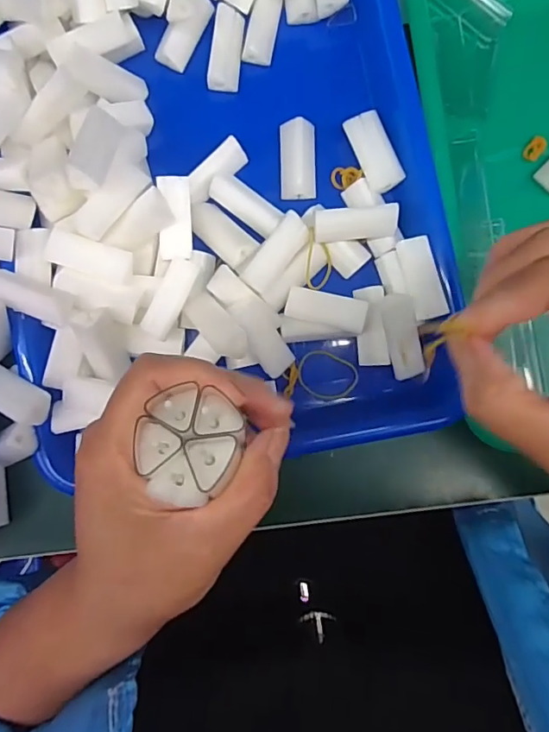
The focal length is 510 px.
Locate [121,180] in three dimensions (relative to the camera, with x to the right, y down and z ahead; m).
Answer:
(-0.083, -0.100, 0.262)

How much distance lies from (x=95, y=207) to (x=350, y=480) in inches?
8.63

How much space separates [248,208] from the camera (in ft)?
0.944

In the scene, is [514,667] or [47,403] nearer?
[514,667]

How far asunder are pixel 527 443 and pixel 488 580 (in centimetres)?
11.5

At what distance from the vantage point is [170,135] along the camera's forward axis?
1.023 ft

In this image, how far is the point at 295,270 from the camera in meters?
0.285

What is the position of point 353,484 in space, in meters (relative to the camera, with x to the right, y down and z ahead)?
(0.048, 0.072, 0.323)

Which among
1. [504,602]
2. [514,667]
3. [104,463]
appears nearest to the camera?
[104,463]

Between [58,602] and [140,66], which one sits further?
[140,66]

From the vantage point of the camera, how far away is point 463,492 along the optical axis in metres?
0.322

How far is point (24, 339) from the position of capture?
0.899 feet

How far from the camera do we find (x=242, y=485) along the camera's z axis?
7.52 inches

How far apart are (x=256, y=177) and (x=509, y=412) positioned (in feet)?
0.656

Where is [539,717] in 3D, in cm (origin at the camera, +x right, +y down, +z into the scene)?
(9.3, 12.4, 19.7)

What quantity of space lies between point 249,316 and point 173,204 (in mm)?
74

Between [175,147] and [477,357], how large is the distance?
0.236m

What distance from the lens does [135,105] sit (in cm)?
28.0

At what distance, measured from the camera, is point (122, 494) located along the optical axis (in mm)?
183

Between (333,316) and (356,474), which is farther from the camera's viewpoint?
(356,474)

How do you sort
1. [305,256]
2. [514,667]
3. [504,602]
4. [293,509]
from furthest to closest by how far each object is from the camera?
[293,509] → [305,256] → [504,602] → [514,667]

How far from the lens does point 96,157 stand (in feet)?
0.799

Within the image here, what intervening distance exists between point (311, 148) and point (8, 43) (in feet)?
0.579
